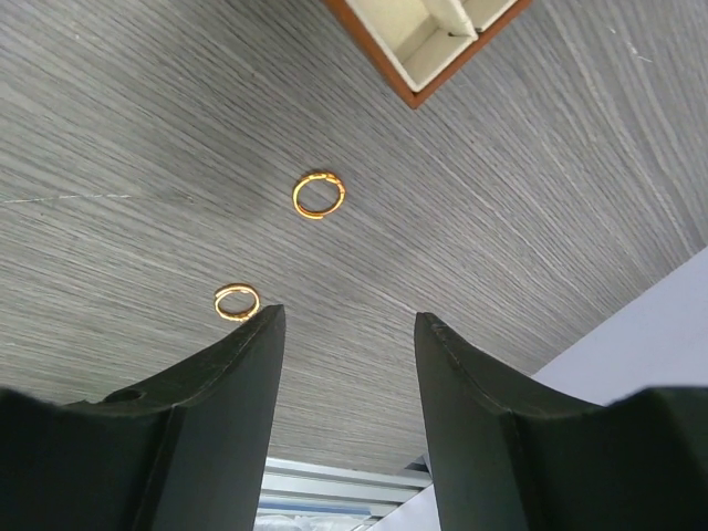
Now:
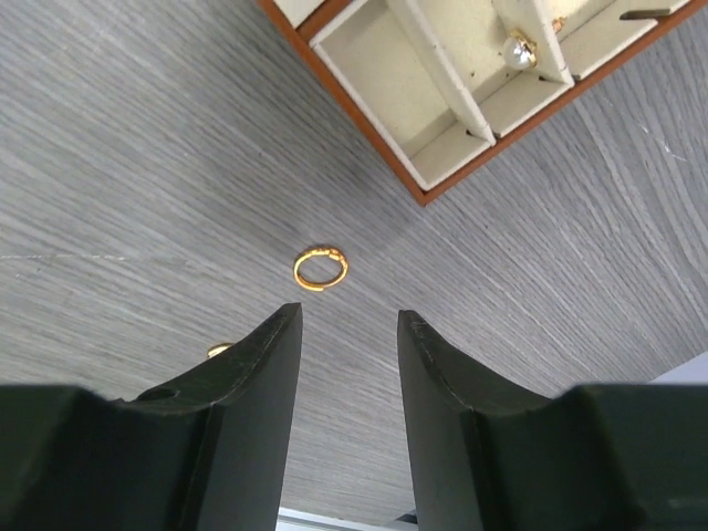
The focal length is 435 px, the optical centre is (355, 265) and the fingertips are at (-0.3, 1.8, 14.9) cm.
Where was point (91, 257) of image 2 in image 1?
[93, 196]
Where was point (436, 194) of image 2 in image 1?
[426, 95]
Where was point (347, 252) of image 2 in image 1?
[343, 176]
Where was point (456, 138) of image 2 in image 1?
[440, 41]
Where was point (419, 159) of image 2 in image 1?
[409, 63]
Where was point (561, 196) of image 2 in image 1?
[539, 106]
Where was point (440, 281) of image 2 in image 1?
[433, 203]
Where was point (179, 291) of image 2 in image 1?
[183, 229]
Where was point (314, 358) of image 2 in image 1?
[318, 294]
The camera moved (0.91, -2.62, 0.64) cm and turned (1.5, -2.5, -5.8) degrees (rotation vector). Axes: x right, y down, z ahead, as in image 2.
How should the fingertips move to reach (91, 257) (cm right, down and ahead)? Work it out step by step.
In image 1: (93, 196)
Lens distortion: small
Without the rotation = (93, 196) rotated by (-1.5, 2.5, 5.8) degrees = (127, 185)
Shift in y = 185 − 257 = -72 px
Pixels from centre = 185 − 265 = -80 px
Depth = (focal length × move down − pixels from centre × move ahead) ÷ shift = (435 × (-2.62) − (-80) × 0.64) ÷ (-72) = (-1139.7 − (-51.2)) ÷ (-72) = -1088.5 ÷ (-72) = 15.1 cm
Right of the camera = (x − centre x) × depth ÷ focal length = (91 − 355) × 15.1 ÷ 435 = -9.2 cm
Down from the camera = (y − centre y) × depth ÷ focal length = (257 − 265) × 15.1 ÷ 435 = -0.3 cm
Offset = (right, down, depth) − fingertips = (-9.2, -0.3, 15.1) − (-0.3, 1.8, 14.9) = (-8.9, -2.1, 0.2) cm
Between the fingers? no
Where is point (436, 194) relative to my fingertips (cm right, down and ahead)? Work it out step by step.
In image 1: (426, 95)
Lens distortion: small
Without the rotation = (426, 95) rotated by (-1.5, 2.5, 5.8) degrees = (461, 115)
Shift in y = 115 − 194 = -79 px
Pixels from centre = 115 − 265 = -150 px
Depth = (focal length × move down − pixels from centre × move ahead) ÷ shift = (435 × (-2.62) − (-150) × 0.64) ÷ (-79) = (-1139.7 − (-96)) ÷ (-79) = -1043.7 ÷ (-79) = 13.2 cm
Right of the camera = (x − centre x) × depth ÷ focal length = (436 − 355) × 13.2 ÷ 435 = 2.5 cm
Down from the camera = (y − centre y) × depth ÷ focal length = (194 − 265) × 13.2 ÷ 435 = -2.2 cm
Offset = (right, down, depth) − fingertips = (2.5, -2.2, 13.2) − (-0.3, 1.8, 14.9) = (2.8, -4.0, -1.7) cm
Between the fingers? no
